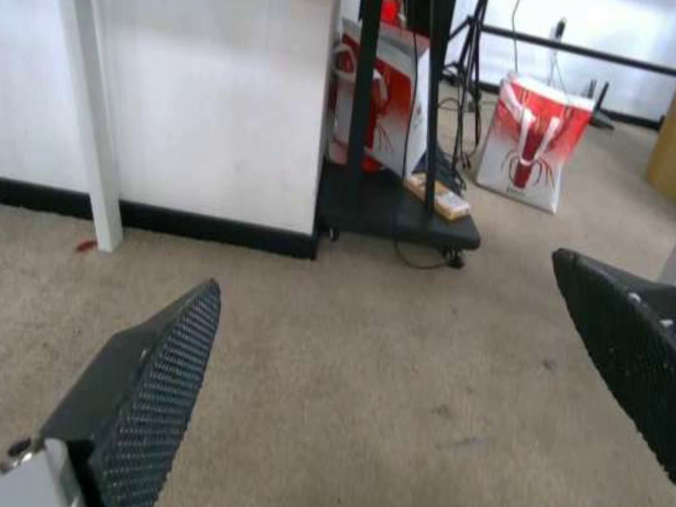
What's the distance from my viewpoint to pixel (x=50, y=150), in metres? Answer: Its depth is about 0.871 m.
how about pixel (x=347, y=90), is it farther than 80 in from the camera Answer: No.
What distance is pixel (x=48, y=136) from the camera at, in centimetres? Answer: About 85.9 cm.
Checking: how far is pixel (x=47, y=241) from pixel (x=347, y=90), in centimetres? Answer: ~71.7 cm
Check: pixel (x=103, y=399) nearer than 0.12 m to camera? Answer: Yes.
